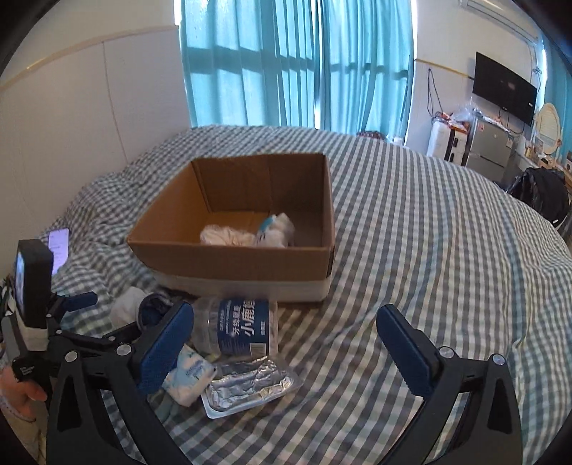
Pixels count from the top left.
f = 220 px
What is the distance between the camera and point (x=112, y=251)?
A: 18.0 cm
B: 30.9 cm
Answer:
B: 30.9 cm
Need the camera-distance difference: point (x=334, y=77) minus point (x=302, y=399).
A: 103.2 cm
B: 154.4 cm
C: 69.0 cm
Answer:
B: 154.4 cm
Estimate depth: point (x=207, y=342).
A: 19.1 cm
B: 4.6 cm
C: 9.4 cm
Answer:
A: 19.1 cm
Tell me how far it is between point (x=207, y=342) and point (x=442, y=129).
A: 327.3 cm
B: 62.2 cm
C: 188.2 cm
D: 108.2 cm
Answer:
C: 188.2 cm
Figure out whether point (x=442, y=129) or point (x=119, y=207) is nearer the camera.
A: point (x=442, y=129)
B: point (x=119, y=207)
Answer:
B: point (x=119, y=207)
